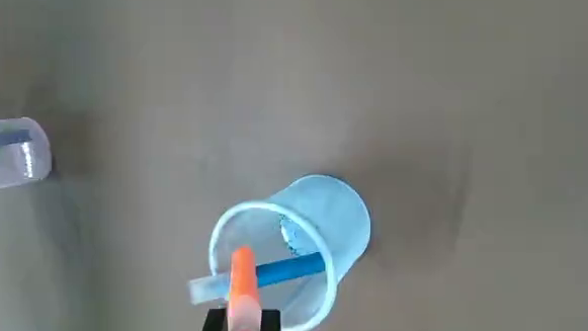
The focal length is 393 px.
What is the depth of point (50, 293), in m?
0.560
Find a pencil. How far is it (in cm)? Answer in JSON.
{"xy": [242, 291], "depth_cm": 16.8}
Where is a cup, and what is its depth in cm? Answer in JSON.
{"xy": [336, 220], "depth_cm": 26.0}
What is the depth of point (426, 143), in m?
0.273
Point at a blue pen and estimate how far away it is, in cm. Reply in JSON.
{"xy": [279, 272], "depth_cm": 22.1}
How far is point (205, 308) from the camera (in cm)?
41.6
